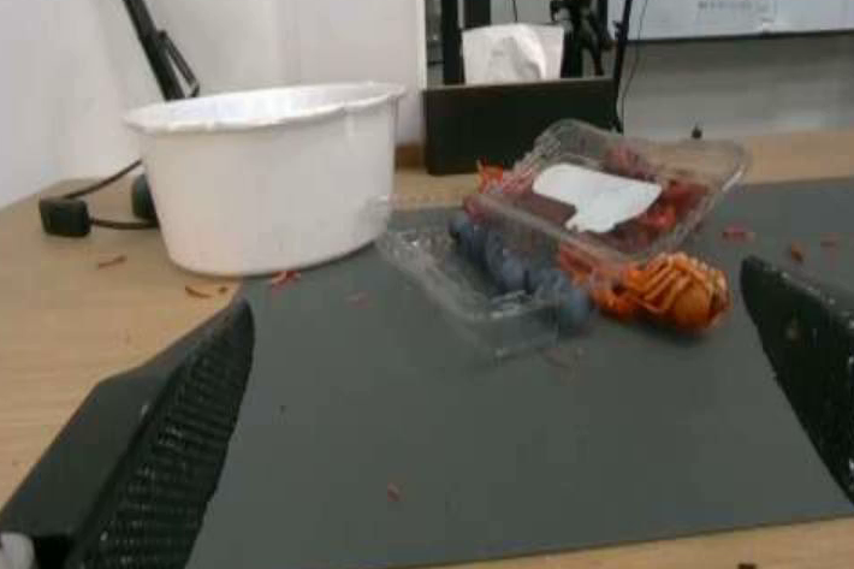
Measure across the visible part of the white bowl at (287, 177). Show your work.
Actual size ≈ 18.3 cm
Edge pixels: (153, 193), (393, 166)
Apparent size = √((393 - 153)² + (193 - 166)²) = 242 px
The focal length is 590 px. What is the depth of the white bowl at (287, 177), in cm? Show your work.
Distance from the camera = focal length · actual size / apparent size = 590 · 18.3 / 242 = 44.6 cm
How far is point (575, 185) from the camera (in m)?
0.460
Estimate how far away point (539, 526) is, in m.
0.213
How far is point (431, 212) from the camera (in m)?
0.516
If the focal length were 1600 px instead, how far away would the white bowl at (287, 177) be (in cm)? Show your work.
Distance from the camera = focal length · actual size / apparent size = 1600 · 18.3 / 242 = 121.0 cm
